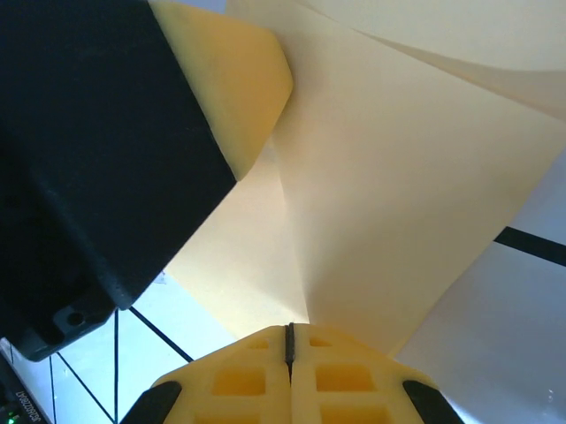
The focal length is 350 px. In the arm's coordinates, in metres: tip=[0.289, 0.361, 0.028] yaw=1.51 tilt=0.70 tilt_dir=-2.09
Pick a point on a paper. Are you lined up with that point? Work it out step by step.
Paper: pixel (398, 202)
Spot straight below the gripper: (322, 321)
Gap right in the picture ≈ 0.022 m
Gap up in the picture ≈ 0.037 m
Picture right, in the arm's axes = (cos(yaw), sin(yaw)) = (cos(1.51), sin(1.51)) = (0.061, 0.998)
Picture up, in the arm's axes = (-sin(yaw), cos(yaw)) = (-0.998, 0.061)
Move = gap right × picture right + gap up × picture up = 0.022 × (0.061, 0.998) + 0.037 × (-0.998, 0.061) = (-0.036, 0.024) m
Goal = tip + move = (0.289, 0.361) + (-0.036, 0.024) = (0.253, 0.385) m
Length of the move = √((-0.036)² + 0.024²) = 0.043 m
Lined up (within 0.02 m)? 0.043 ≥ 0.02, so no
